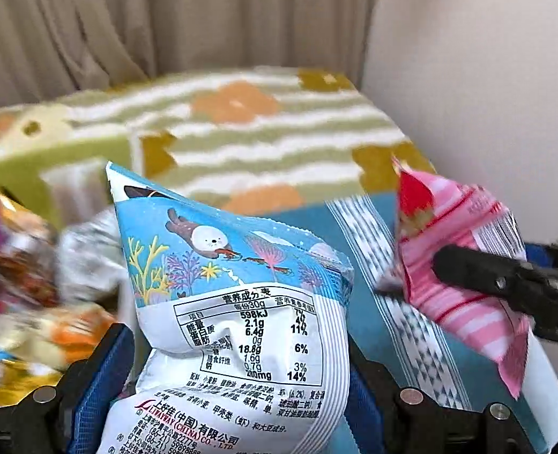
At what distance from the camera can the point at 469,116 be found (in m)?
0.848

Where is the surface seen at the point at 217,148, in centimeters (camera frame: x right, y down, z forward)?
(-15.7, -20.7, 84.6)

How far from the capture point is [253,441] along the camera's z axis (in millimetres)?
70

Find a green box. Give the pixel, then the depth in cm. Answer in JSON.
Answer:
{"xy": [15, 239], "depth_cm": 25.1}

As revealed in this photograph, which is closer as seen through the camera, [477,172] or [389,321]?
[389,321]

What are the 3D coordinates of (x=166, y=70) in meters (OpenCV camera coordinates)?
(-0.437, -0.654, 1.200)

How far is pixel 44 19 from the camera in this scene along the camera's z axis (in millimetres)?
812

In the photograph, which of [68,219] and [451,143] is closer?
[68,219]

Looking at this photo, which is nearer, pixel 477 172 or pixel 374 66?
pixel 477 172

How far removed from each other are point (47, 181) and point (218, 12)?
108.5 cm

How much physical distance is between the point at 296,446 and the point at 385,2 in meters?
1.421

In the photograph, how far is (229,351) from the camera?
3.15 inches

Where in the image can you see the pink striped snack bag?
[450,307]

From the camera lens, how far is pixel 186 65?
118.9 centimetres

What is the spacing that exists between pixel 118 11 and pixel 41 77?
1.446 feet

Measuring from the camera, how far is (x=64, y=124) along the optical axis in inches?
34.04

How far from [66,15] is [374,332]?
134.1 cm

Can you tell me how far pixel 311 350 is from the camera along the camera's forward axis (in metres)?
0.083

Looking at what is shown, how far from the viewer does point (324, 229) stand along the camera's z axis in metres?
0.445
